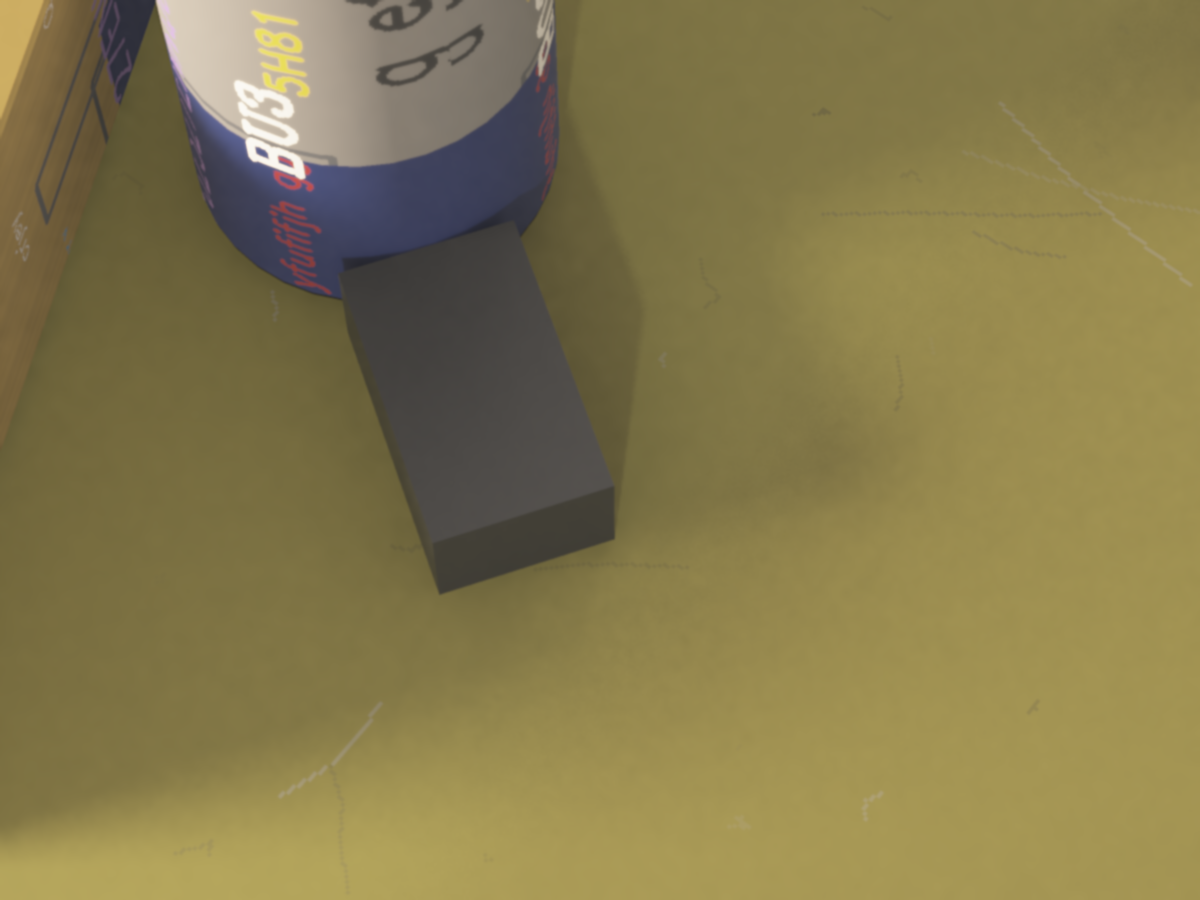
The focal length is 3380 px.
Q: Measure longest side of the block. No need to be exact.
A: 6 centimeters.
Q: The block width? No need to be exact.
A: 3 centimeters.
